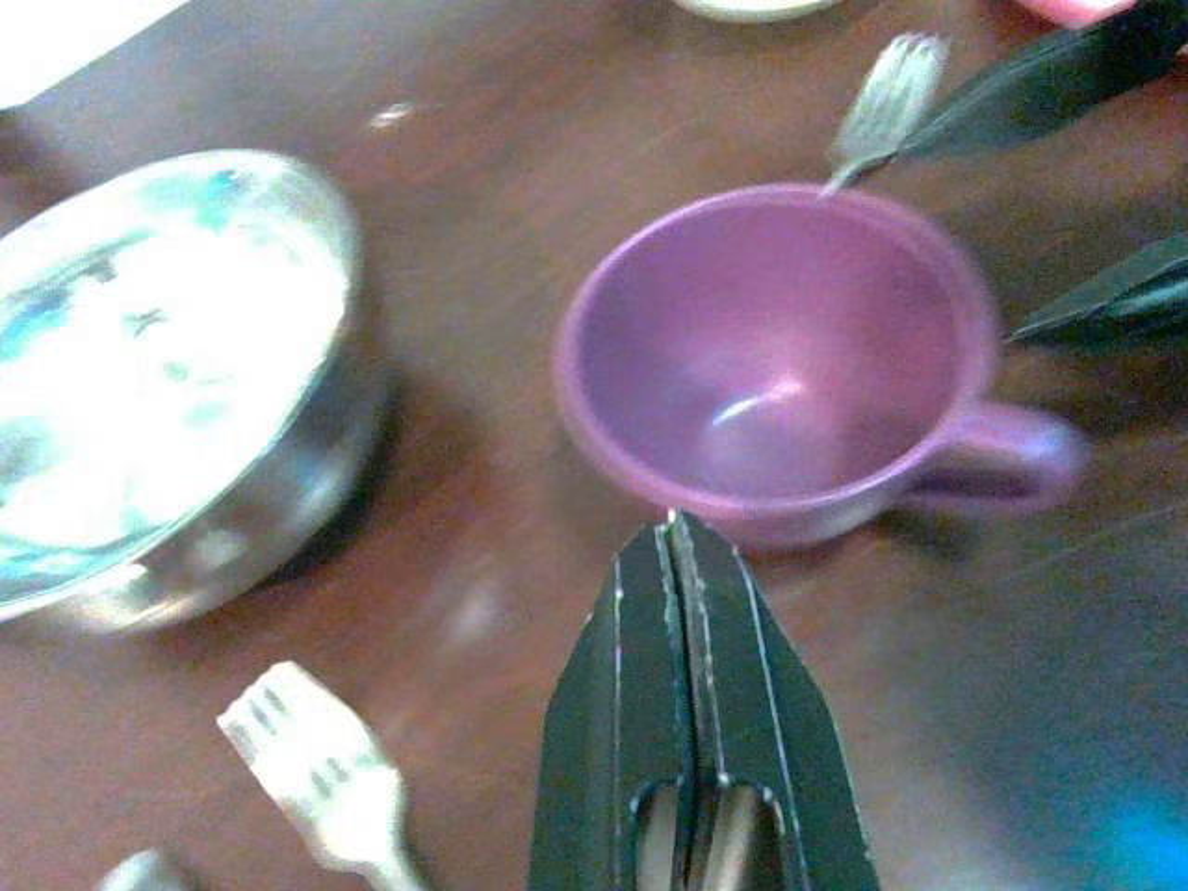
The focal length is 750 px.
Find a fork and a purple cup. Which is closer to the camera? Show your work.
Fork: pixel (307, 747), depth: about 21.3 cm
Purple cup: pixel (776, 353), depth: about 23.8 cm
Compare the depths: 21.3 < 23.8
Closer: fork
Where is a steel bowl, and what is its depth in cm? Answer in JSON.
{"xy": [192, 379], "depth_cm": 26.1}
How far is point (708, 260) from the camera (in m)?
0.23
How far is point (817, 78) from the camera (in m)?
0.32
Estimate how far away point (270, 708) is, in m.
0.22
